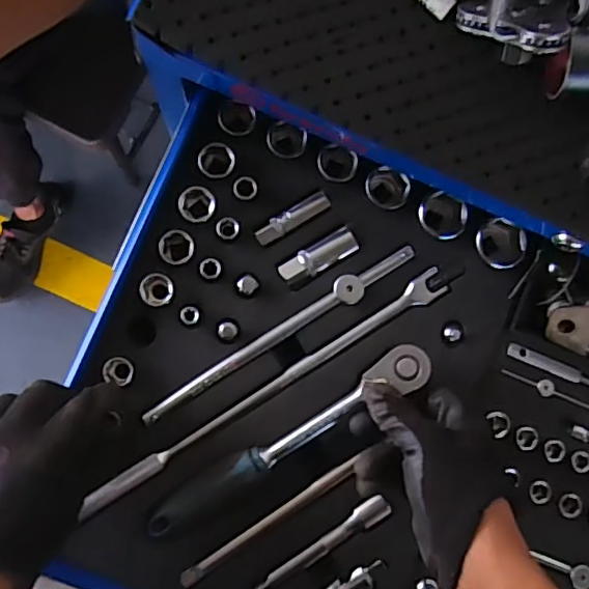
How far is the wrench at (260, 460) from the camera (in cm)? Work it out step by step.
Opposite edges: (147, 524), (428, 355)
Actual size across the view ~ 24.4 cm
Size in pixels = sqrt((428 - 147)**2 + (524 - 355)**2) = 328 px
Focal length ~ 580 px
Distance = focal length * actual size / size in pixels = 580 * 24.4 / 328 = 43.1 cm
